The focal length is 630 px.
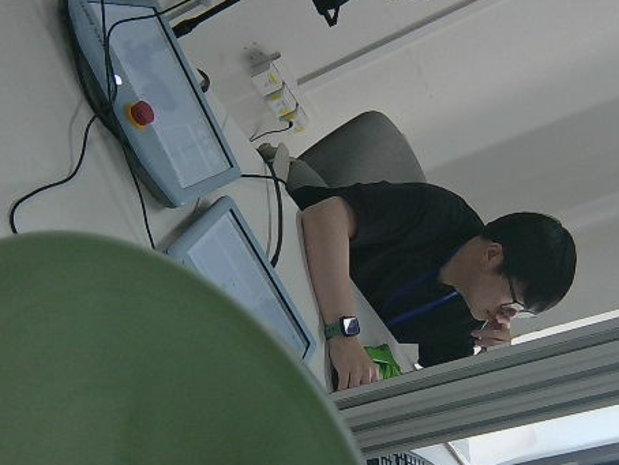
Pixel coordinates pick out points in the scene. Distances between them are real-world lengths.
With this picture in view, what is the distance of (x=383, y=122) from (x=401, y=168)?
0.454 ft

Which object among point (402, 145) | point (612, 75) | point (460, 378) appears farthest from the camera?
point (612, 75)

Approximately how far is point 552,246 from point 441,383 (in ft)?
2.907

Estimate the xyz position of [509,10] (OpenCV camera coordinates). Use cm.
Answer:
(70.0, -77.7, 223.0)

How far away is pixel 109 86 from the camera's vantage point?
2.628 feet

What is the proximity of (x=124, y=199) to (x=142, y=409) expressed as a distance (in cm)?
65.2

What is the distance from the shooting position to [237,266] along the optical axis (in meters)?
0.955

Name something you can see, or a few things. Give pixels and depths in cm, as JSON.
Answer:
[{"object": "man", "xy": [445, 267], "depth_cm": 143.4}]

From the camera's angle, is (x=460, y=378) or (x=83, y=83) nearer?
(x=460, y=378)

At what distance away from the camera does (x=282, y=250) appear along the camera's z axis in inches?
45.91

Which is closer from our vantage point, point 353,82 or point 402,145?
point 402,145

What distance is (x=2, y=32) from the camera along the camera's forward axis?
2.421 ft

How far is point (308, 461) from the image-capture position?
0.193m

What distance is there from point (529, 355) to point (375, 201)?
2.949 ft

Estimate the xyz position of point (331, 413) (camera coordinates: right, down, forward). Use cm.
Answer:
(0.7, 5.5, 19.0)

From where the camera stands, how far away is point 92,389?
20.7 centimetres

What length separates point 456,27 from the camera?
2.289 m

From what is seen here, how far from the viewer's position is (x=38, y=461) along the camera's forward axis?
0.203 m
